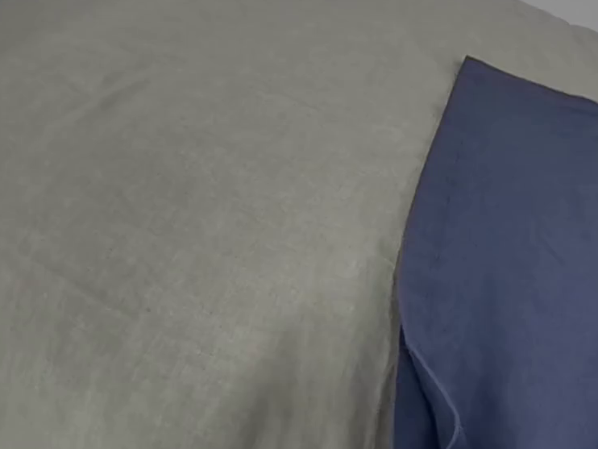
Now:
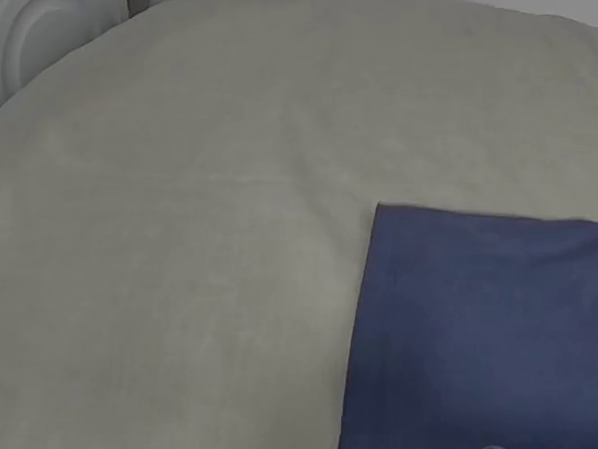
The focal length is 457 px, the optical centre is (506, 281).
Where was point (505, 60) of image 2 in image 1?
[546, 33]
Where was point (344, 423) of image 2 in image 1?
[445, 121]
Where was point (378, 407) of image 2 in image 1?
[466, 123]
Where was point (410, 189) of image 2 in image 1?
[485, 60]
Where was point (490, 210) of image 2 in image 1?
[535, 84]
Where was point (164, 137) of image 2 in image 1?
out of view
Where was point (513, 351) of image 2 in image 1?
[547, 133]
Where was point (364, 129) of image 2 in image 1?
[453, 28]
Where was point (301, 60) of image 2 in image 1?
out of view
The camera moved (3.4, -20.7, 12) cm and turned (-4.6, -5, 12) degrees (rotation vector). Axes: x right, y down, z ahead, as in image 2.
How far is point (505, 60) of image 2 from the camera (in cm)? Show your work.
In image 1: (546, 33)
Lens distortion: too large to triangulate
Estimated depth ≈ 54.8 cm
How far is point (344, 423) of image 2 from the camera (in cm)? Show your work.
In image 1: (445, 121)
Lens distortion: too large to triangulate
Estimated depth ≈ 20.6 cm
